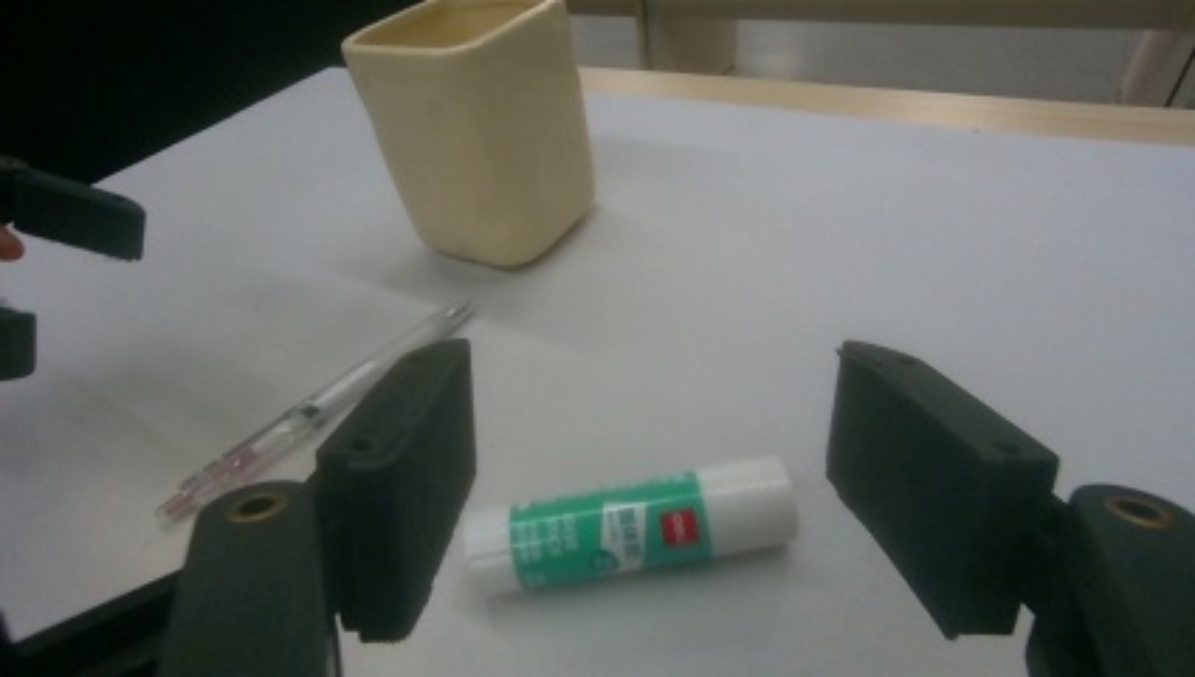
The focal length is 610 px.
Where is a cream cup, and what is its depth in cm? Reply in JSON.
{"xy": [480, 128], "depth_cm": 25.9}
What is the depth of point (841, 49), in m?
2.149
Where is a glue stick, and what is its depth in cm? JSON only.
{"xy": [635, 528], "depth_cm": 17.4}
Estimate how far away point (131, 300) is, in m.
0.352
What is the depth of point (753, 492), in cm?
17.5
